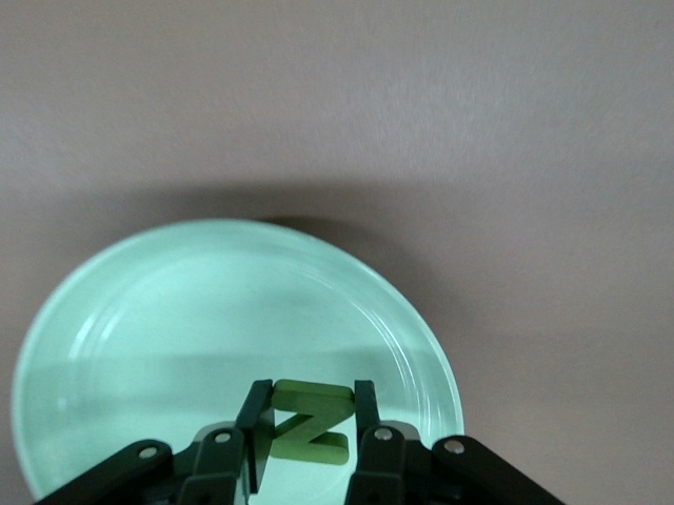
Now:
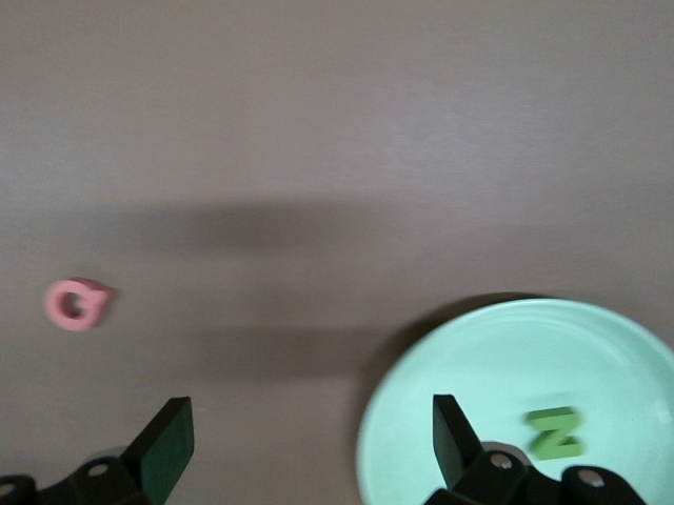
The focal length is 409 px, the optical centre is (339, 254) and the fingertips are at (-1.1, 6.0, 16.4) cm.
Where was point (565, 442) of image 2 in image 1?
[320, 439]
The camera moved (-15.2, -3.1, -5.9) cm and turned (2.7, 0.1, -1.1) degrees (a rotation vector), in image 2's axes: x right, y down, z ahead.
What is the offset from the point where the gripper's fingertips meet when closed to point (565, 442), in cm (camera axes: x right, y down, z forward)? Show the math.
Match in image 1: (320, 439)
Lens distortion: small
With the camera's turn undone = (320, 439) rotated by (-2.7, -0.1, 1.1) degrees = (315, 462)
Shift in x = 315 - 565 = -250 px
Pixels from centre = 315 - 339 = -24 px
Depth = (focal length * move right - pixels from centre * move ahead) / shift = (409 * (-15.2) - (-24) * (-5.9)) / (-250) = (-6216.8 - 141.6) / (-250) = -6358.4 / (-250) = 25.4 cm
Right of the camera ~ 14.2 cm
Down from the camera ~ 11.9 cm
Offset = (right, down, depth) - fingertips = (14.2, 11.9, 25.4) - (-1.1, 6.0, 16.4) = (15.3, 5.9, 9.0) cm
Between the fingers? no
